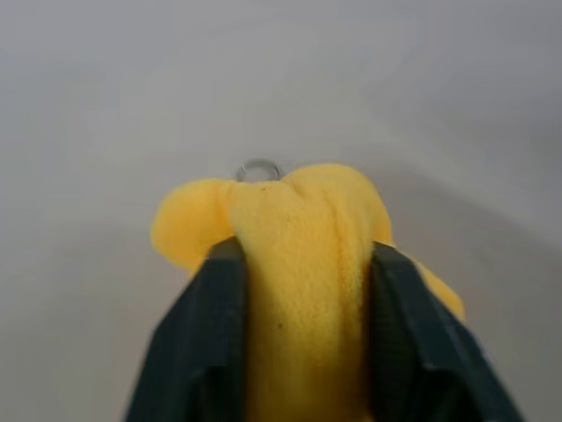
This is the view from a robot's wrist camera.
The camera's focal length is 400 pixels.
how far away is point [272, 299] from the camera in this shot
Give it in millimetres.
Depth: 74 millimetres.
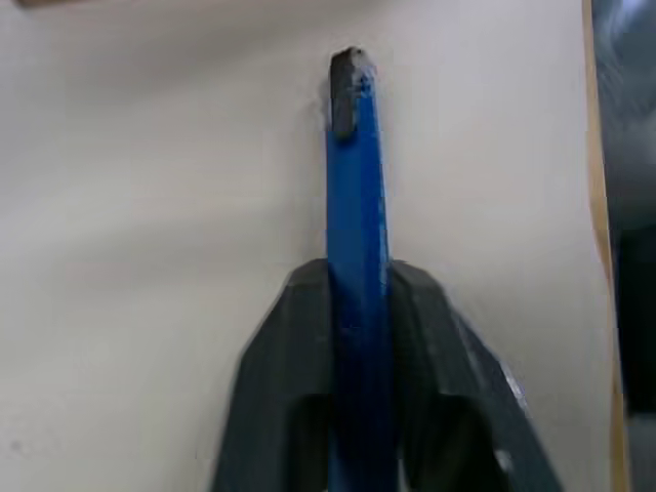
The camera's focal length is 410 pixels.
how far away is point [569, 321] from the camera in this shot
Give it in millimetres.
Depth: 95 millimetres.
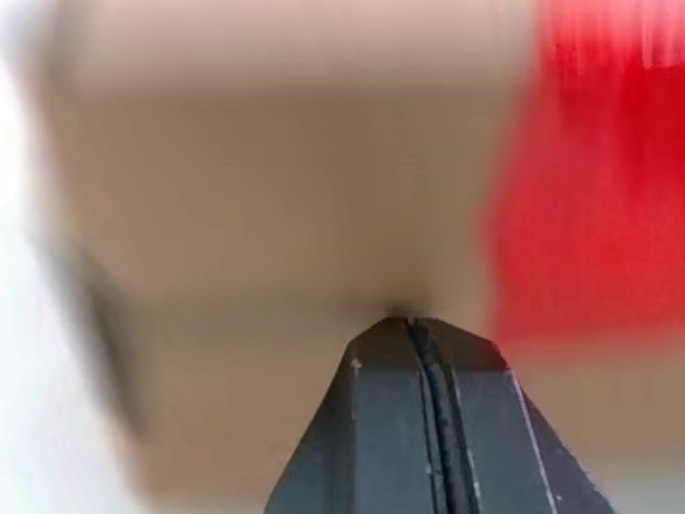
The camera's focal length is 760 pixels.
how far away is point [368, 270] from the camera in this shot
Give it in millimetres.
Depth: 90 millimetres.
